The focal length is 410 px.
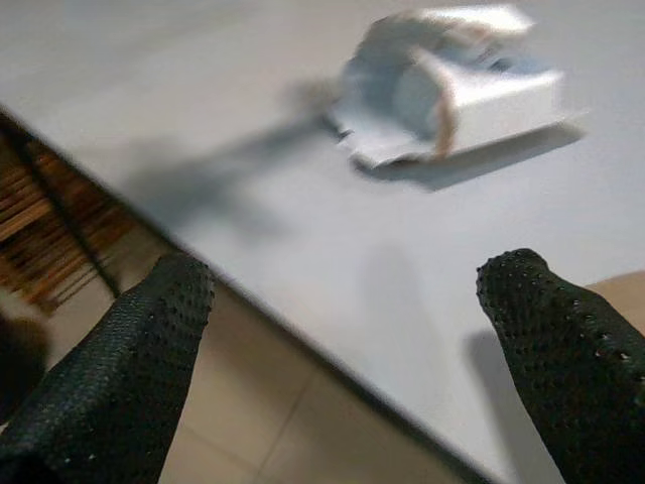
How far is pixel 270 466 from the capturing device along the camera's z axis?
756 millimetres

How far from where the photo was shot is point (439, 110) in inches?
7.22

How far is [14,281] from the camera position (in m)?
0.84

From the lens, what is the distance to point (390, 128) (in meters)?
0.21

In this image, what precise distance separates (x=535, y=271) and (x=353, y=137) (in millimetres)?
146

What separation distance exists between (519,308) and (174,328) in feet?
0.23

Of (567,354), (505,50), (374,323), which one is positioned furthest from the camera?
(505,50)

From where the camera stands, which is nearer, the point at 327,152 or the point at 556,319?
the point at 556,319

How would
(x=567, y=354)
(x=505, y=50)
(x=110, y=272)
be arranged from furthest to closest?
1. (x=110, y=272)
2. (x=505, y=50)
3. (x=567, y=354)

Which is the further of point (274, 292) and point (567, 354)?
point (274, 292)

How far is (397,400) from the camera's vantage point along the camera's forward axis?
4.70 inches

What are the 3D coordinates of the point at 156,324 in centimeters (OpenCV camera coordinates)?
(-2.8, 1.5, 7.0)

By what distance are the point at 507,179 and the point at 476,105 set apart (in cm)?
3.8

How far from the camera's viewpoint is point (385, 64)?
221mm

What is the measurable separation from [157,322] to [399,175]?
0.15 m

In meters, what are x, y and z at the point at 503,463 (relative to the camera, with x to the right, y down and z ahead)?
(0.048, 0.060, 0.107)

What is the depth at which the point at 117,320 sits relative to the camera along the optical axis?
67 mm

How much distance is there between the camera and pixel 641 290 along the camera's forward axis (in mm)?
126

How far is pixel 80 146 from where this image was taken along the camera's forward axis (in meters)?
0.24

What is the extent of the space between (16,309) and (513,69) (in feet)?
3.25

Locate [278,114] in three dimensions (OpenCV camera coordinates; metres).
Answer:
(-0.026, -0.073, 0.243)
